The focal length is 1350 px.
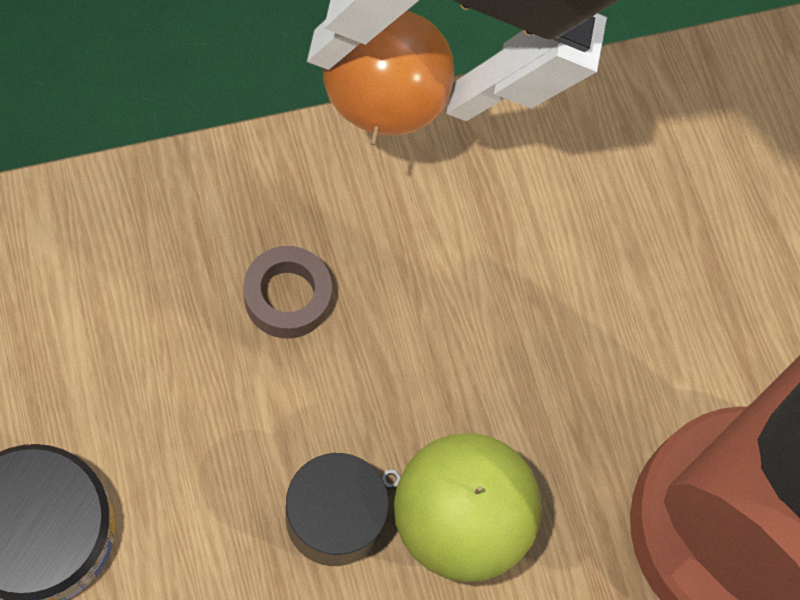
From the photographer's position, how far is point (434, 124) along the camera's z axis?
33.83 inches

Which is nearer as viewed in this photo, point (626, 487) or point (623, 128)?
point (626, 487)

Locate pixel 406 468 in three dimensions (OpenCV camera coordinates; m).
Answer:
(0.004, 0.092, 0.733)

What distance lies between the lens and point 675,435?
2.516ft

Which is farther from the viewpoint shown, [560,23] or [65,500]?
[65,500]

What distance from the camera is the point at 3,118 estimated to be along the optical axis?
149.5 cm

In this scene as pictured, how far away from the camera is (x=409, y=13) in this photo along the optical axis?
72.9cm

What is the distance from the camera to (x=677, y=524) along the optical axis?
0.696 meters

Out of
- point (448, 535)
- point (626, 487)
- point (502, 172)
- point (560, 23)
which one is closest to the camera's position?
point (560, 23)

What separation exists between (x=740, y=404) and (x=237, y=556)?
0.312m

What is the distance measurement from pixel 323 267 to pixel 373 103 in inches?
4.74

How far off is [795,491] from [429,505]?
0.192 meters

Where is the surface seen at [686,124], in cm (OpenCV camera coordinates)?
(18.6, -11.4, 87.5)

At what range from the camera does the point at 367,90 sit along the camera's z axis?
28.21 inches

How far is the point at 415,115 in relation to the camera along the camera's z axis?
2.390ft

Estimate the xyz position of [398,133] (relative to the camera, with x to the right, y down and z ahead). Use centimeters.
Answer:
(-0.1, -9.2, 74.6)

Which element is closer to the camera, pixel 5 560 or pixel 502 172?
pixel 5 560

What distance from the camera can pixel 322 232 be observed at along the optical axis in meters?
0.827

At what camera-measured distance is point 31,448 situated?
73.2 centimetres

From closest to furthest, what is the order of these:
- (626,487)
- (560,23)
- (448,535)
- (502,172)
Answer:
(560,23) < (448,535) < (626,487) < (502,172)

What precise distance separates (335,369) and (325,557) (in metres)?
0.118

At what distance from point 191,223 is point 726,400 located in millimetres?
342

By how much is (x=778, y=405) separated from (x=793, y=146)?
0.272 m
